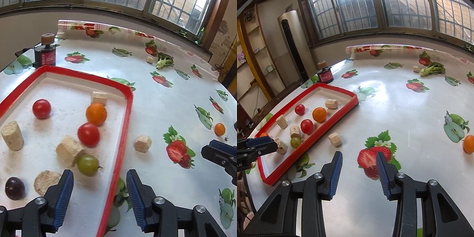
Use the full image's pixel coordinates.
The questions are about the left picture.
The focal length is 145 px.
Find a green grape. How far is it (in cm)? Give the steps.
Location: (87, 165)
Opposite edges: (78, 157), (97, 171)
Span in the image = √((97 − 78)² + (171 − 157)²) = 24 px
Physical span ≈ 2.8 cm
Depth = focal length × physical span ÷ span in the image = 145 × 2.8 ÷ 24 = 16.9 cm
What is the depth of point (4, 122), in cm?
20.9
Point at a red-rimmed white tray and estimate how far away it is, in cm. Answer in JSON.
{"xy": [125, 132], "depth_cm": 20.8}
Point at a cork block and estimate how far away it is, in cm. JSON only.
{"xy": [143, 142], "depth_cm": 21.0}
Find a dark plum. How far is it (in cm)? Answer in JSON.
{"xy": [15, 188], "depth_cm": 13.5}
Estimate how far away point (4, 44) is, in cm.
114.8
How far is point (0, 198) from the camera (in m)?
0.14
